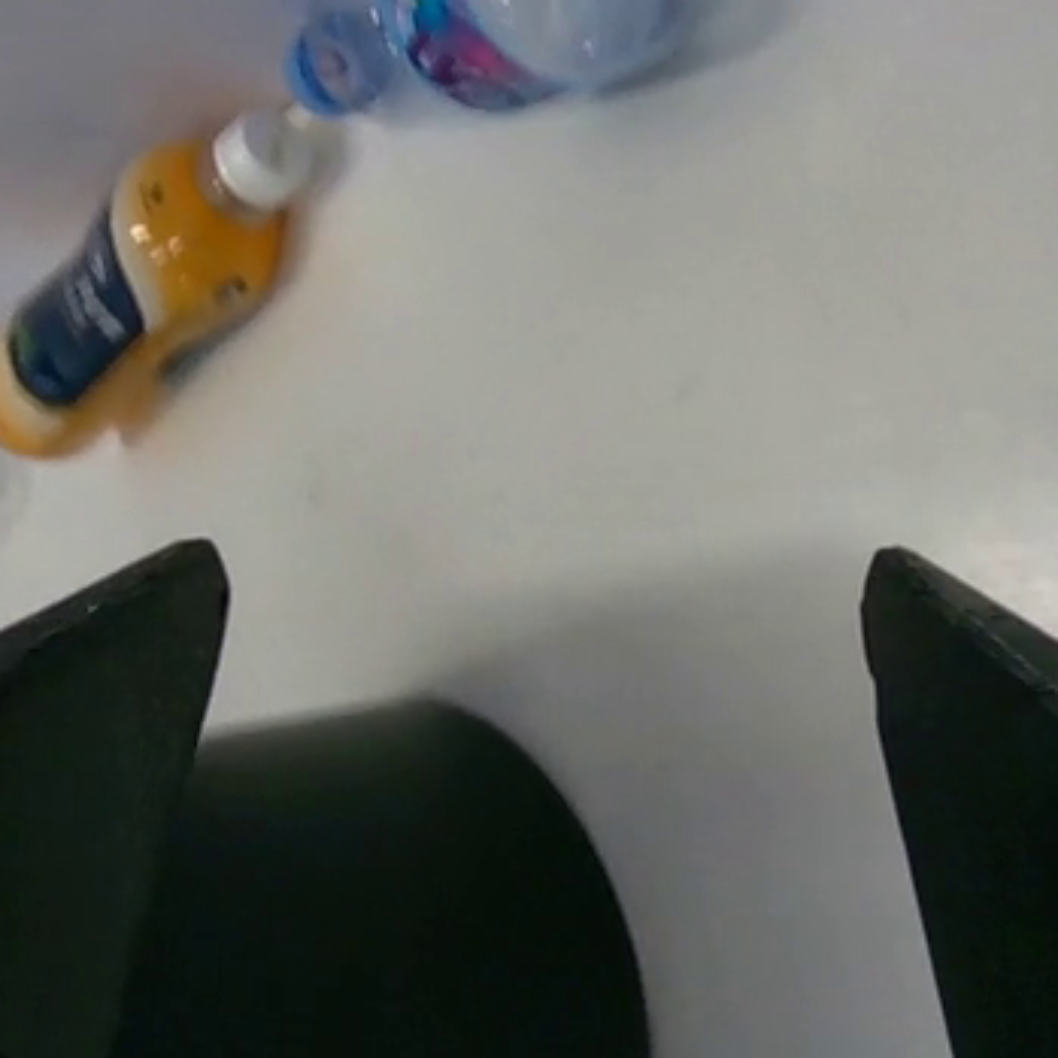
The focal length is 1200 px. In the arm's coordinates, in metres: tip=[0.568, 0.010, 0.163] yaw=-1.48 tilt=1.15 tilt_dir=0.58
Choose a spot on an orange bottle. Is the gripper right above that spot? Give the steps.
Orange bottle: at (177, 262)
Spot straight below the gripper: (1047, 544)
Gap right in the image ≈ -0.297 m
Gap up in the image ≈ 0.093 m
Image right, in the arm's axes = (cos(yaw), sin(yaw)) = (cos(-1.48), sin(-1.48)) = (0.091, -0.996)
Image up, in the arm's axes = (-sin(yaw), cos(yaw)) = (0.996, 0.091)
Move = gap right × image right + gap up × image up = -0.297 × (0.091, -0.996) + 0.093 × (0.996, 0.091) = (0.066, 0.304) m
Goal = tip + move = (0.568, 0.010) + (0.066, 0.304) = (0.634, 0.314) m
Distance to move = √(0.066² + 0.304²) = 0.311 m
Lined up (within 0.02 m)? 0.311 ≥ 0.02, so no
